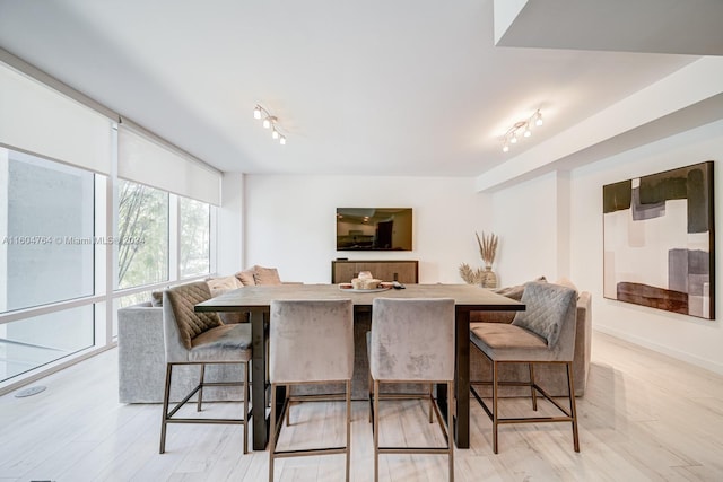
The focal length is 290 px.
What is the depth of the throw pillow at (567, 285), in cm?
252.7
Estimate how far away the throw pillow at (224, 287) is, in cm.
296.7
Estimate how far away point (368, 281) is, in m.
2.220
